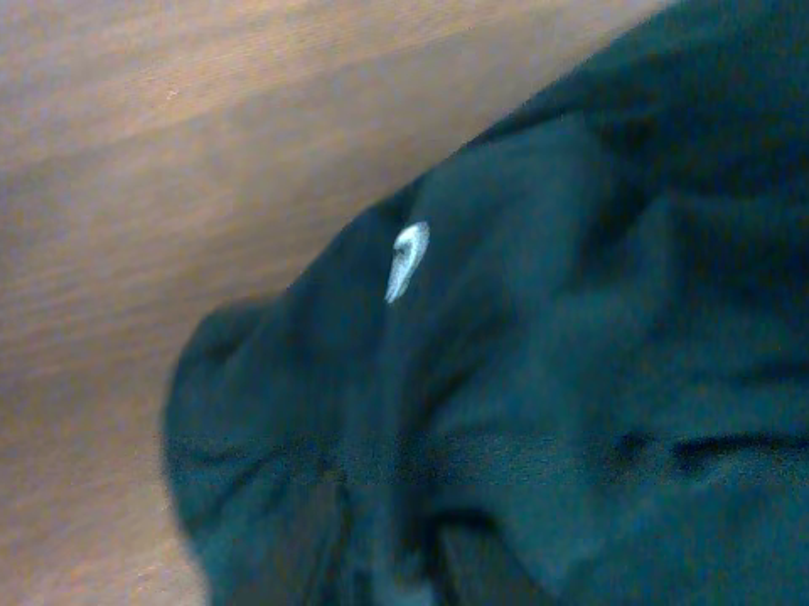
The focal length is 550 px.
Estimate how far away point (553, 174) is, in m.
0.204
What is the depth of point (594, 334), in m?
0.191
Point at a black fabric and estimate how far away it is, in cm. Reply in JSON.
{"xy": [632, 393], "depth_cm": 18.7}
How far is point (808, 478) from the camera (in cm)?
17.7
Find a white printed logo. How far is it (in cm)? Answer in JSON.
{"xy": [412, 244], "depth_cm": 20.6}
